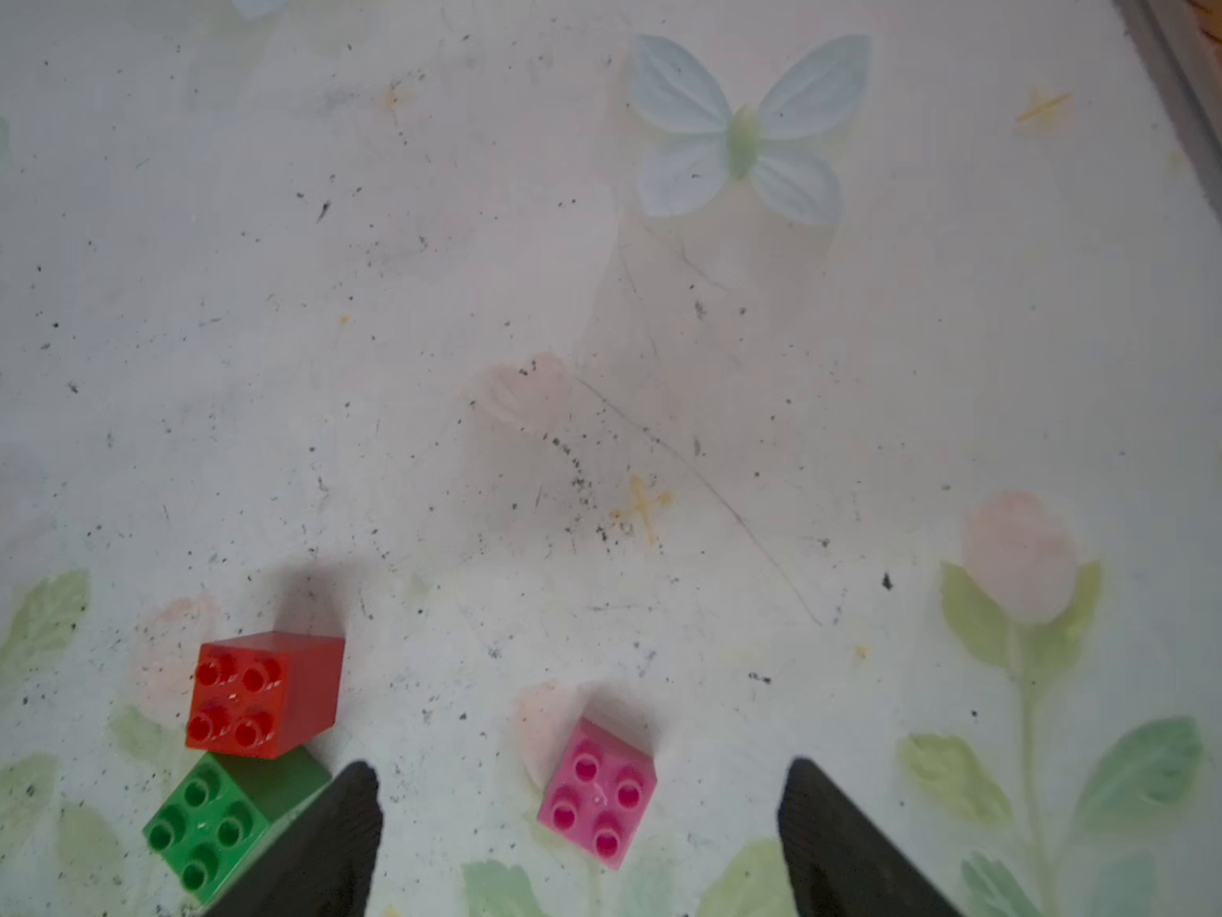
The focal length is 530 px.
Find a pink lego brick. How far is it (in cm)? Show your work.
Location: (601, 787)
Endpoints: (555, 772), (642, 815)
Size in pixels = √((642 - 555)² + (815 - 772)²) = 97 px
Real size ≈ 3.2 cm
Distance = focal length · real size / size in pixels = 530 · 3.2 / 97 = 17.5 cm
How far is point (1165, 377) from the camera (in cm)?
20.5
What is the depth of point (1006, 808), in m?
0.191
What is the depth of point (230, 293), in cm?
24.0
